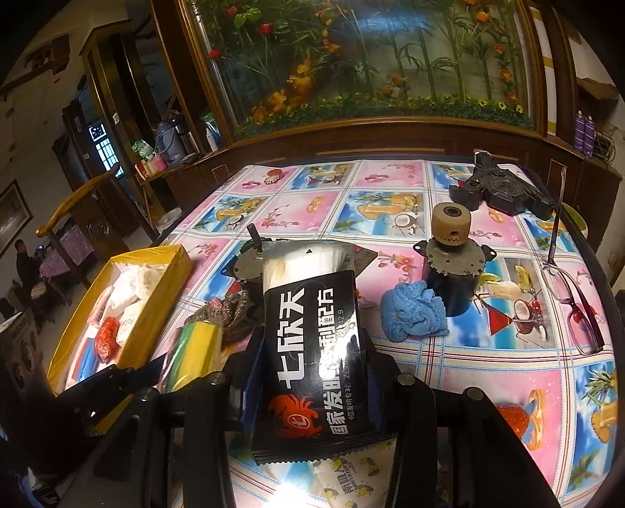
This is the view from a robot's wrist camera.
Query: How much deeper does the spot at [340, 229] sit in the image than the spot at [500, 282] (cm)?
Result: 13.4 centimetres
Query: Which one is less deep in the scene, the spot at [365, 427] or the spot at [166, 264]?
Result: The spot at [365, 427]
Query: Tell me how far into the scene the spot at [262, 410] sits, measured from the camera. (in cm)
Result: 9.5 centimetres
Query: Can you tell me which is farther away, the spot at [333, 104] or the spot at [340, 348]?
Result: The spot at [333, 104]
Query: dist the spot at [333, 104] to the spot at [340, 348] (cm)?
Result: 132.3 centimetres
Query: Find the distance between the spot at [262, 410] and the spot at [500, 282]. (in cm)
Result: 25.9 centimetres
